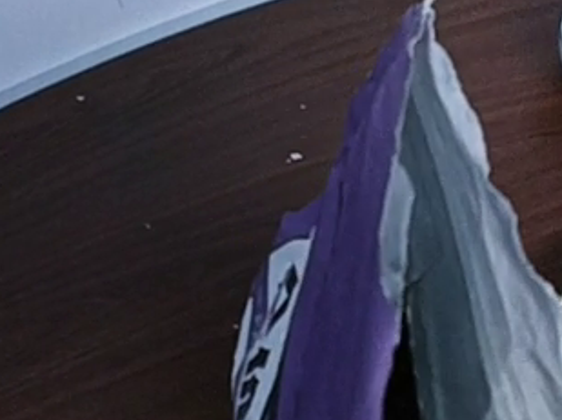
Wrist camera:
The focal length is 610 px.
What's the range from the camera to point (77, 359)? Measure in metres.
~0.431 m.
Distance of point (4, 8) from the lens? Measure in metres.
~0.499 m.
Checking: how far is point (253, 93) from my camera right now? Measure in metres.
~0.516 m.
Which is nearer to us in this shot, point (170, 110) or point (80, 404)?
Point (80, 404).
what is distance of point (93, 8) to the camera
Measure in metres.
~0.539 m.
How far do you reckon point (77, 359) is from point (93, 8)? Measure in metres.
~0.320 m.
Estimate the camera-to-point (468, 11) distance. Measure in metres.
~0.532 m.
